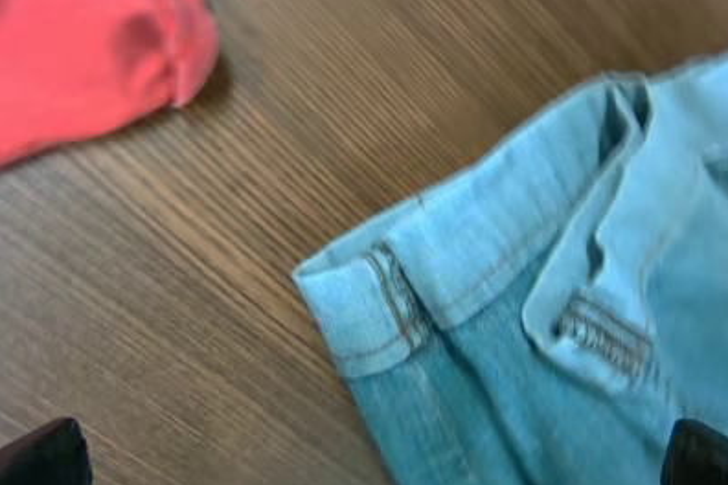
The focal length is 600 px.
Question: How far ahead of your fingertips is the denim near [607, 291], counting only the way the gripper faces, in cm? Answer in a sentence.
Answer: Moving straight along its axis, the tool tip reaches the level of the denim near [607, 291] after 8.3 centimetres.

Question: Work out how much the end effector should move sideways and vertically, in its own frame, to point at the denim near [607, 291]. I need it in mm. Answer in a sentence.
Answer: The alignment correction needed for the denim near [607, 291] in the end effector's frame is 68 millimetres right and 21 millimetres down.

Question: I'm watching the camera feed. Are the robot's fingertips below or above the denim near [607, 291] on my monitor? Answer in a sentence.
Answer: The robot's fingertips appear below the denim near [607, 291] in the image.

